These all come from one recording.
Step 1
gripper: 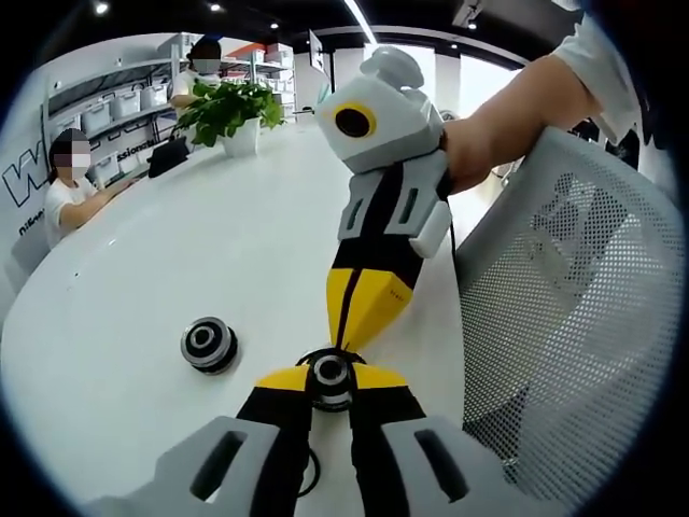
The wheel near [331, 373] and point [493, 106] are 26.9 cm apart.
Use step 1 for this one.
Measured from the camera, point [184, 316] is 17.1 cm away.
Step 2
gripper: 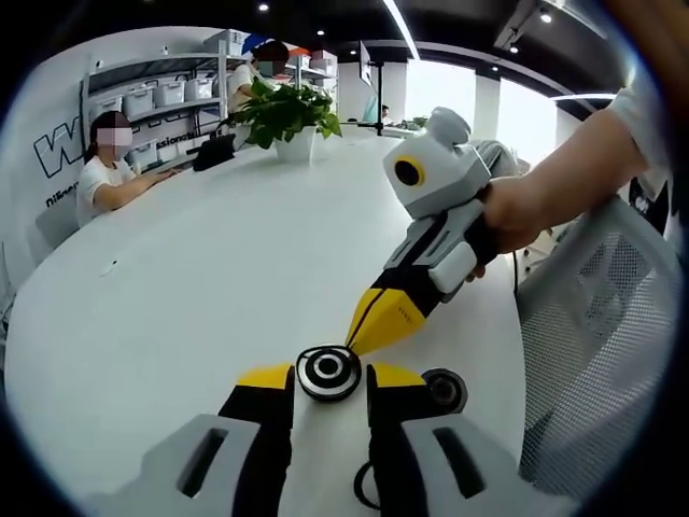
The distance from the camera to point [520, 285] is 23.0 cm.
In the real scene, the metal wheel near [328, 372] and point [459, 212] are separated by 14.6 cm, point to point.
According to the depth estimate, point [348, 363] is 14.7 cm from the camera.
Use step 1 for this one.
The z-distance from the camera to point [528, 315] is 12.9 cm.
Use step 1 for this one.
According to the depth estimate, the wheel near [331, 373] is 12.4 cm from the camera.
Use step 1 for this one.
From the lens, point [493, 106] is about 14.6 cm away.
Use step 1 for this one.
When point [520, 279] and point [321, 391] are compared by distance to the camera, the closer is point [321, 391].
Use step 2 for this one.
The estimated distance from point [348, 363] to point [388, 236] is 21.7 cm.
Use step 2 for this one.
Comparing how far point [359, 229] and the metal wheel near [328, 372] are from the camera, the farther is point [359, 229].
